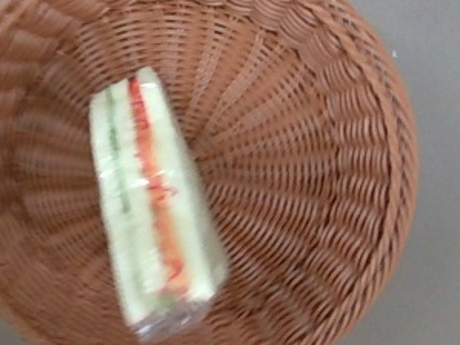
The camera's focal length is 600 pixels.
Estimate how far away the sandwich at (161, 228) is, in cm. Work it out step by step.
Physical size ≈ 15.1 cm
Edges: (132, 78), (182, 329)
Size in pixels = sqrt((182 - 132)^2 + (329 - 78)^2) = 256 px
Distance = focal length * physical size / size in pixels = 600 * 15.1 / 256 = 35.4 cm
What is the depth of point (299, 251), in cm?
41.0
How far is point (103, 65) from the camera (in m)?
0.39
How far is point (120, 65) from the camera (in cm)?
39.0
